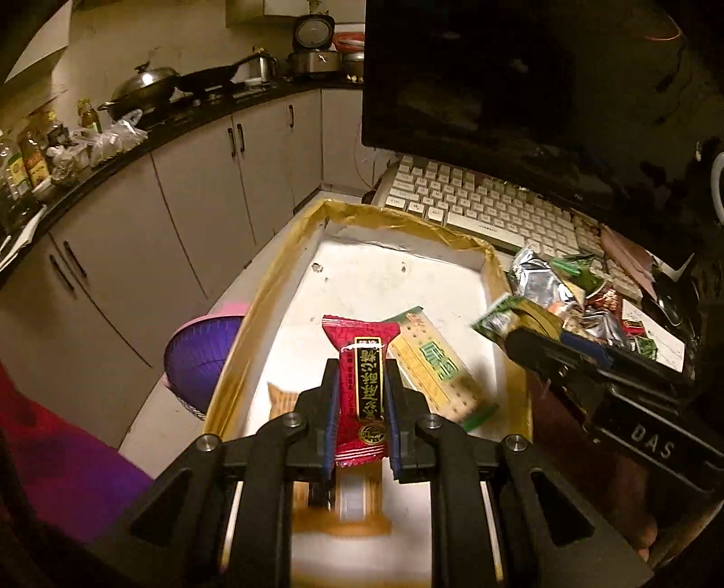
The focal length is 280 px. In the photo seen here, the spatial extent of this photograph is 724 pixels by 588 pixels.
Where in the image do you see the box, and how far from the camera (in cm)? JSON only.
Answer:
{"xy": [290, 266], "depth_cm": 20.2}

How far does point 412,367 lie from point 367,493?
0.087 metres

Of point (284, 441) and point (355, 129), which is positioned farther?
point (355, 129)

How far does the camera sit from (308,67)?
111.0 cm

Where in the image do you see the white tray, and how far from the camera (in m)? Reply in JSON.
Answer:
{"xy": [290, 289], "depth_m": 0.211}

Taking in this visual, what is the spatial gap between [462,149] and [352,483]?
0.401 meters

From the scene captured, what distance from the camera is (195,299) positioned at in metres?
0.947

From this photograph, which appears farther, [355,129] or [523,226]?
[355,129]

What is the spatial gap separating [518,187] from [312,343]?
360 mm

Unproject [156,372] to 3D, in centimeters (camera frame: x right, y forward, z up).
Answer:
(-75.0, 80.8, -26.9)

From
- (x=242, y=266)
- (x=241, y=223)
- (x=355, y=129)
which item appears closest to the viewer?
(x=241, y=223)

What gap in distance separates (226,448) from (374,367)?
63mm

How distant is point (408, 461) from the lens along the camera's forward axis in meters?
0.064

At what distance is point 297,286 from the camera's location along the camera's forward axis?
22.4cm

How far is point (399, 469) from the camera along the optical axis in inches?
2.47

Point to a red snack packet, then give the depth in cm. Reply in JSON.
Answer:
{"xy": [361, 389], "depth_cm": 10.7}

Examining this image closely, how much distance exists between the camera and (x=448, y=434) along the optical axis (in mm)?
68

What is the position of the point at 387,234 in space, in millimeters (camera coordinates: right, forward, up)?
(28, 273, 65)

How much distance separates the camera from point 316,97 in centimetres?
120.1

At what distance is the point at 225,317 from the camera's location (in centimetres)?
36.1
